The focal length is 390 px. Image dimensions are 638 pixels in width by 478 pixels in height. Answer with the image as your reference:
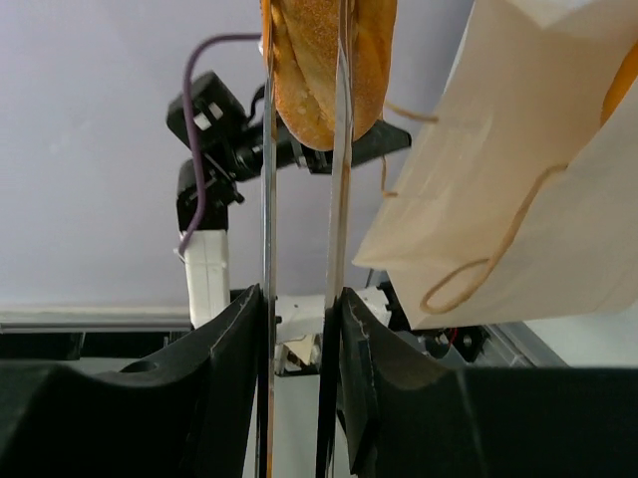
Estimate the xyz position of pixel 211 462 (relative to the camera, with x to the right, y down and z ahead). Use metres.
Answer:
(-0.019, 0.040, 0.070)

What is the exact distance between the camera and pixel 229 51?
0.710m

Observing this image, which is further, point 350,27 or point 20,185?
point 20,185

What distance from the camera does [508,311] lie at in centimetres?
36.3

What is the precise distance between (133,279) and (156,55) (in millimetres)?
488

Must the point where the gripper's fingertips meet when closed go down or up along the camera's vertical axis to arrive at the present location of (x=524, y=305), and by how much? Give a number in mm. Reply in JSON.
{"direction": "down", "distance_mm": 40}

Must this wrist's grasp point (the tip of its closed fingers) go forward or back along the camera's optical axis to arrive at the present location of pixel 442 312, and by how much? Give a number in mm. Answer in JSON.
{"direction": "forward", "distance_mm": 192}

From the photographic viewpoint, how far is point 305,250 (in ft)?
3.195

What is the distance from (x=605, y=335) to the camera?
0.467 meters

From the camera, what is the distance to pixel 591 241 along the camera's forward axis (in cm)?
33.1

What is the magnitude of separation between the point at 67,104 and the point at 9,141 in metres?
0.128

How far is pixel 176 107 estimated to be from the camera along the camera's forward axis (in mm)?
394

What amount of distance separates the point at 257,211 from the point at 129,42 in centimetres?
39.3

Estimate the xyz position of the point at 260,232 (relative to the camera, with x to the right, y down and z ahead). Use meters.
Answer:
(-0.135, -0.029, 0.903)

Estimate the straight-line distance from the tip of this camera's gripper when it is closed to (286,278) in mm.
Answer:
848

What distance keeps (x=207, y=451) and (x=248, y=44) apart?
771 millimetres

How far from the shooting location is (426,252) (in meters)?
0.371

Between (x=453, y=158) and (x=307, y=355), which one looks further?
(x=307, y=355)

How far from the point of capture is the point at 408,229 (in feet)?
1.210

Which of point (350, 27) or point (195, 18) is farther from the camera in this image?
point (195, 18)

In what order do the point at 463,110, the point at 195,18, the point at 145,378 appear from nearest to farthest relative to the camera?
the point at 145,378
the point at 463,110
the point at 195,18

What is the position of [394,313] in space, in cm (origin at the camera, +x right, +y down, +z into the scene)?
(12.9, 11.8, 67.3)

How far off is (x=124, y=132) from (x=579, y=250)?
748 millimetres

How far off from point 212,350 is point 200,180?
0.376 meters

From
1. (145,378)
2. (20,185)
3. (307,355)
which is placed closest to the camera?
(145,378)

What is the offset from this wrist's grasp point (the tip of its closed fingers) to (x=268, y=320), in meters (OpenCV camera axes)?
(-0.010, 0.008, -0.021)

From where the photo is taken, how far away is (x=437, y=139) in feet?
1.072
